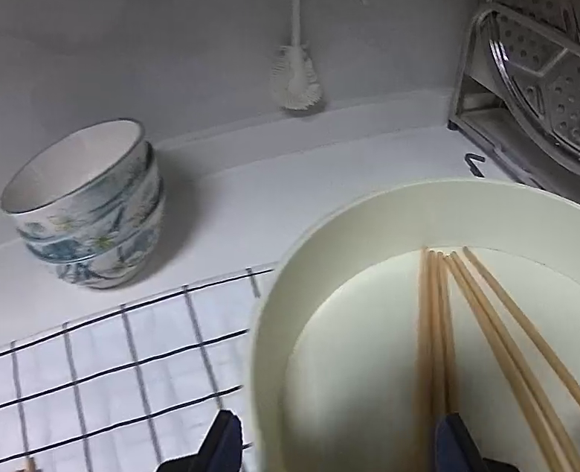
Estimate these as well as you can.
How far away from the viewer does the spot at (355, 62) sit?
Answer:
Around 42.9 cm
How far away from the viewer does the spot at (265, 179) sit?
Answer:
Around 43.4 cm
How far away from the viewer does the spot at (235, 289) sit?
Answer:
Around 31.1 cm
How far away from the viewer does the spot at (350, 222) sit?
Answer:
Around 27.6 cm
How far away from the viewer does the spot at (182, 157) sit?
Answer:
Around 42.3 cm
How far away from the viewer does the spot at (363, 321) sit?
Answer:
Around 27.9 cm
